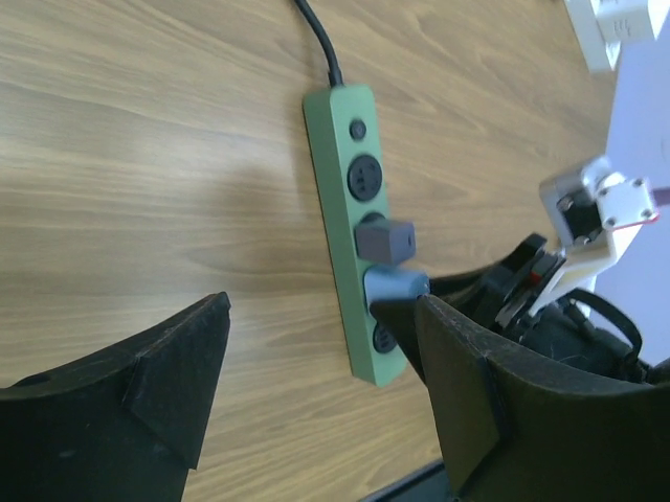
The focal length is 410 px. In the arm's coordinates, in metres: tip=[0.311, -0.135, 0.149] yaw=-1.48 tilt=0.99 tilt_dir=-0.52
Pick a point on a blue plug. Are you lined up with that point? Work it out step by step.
Blue plug: pixel (397, 282)
Where the gripper would land, going straight down: (181, 260)
Offset right in the picture ≈ 0.131 m
Offset up in the picture ≈ -0.022 m
Picture right, in the arm's axes = (cos(yaw), sin(yaw)) = (cos(-1.48), sin(-1.48)) = (0.091, -0.996)
Picture up, in the arm's axes = (-sin(yaw), cos(yaw)) = (0.996, 0.091)
Move = offset right * picture right + offset up * picture up = 0.131 * (0.091, -0.996) + (-0.022) * (0.996, 0.091) = (-0.010, -0.132) m
New position = tip + move = (0.311, -0.135) + (-0.010, -0.132) = (0.301, -0.267) m
Distance to move = sqrt((-0.010)^2 + (-0.132)^2) = 0.132 m
Lined up (within 0.02 m)? 0.132 >= 0.02, so no
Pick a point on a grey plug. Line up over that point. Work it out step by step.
Grey plug: pixel (385, 238)
Where the gripper would land, going straight down: (181, 260)
Offset right in the picture ≈ 0.116 m
Offset up in the picture ≈ 0.010 m
Picture right, in the arm's axes = (cos(yaw), sin(yaw)) = (cos(-1.48), sin(-1.48)) = (0.091, -0.996)
Picture up, in the arm's axes = (-sin(yaw), cos(yaw)) = (0.996, 0.091)
Move = offset right * picture right + offset up * picture up = 0.116 * (0.091, -0.996) + 0.010 * (0.996, 0.091) = (0.021, -0.115) m
New position = tip + move = (0.311, -0.135) + (0.021, -0.115) = (0.332, -0.250) m
Distance to move = sqrt(0.021^2 + (-0.115)^2) = 0.117 m
Already lined up (within 0.02 m)? 0.117 >= 0.02, so no
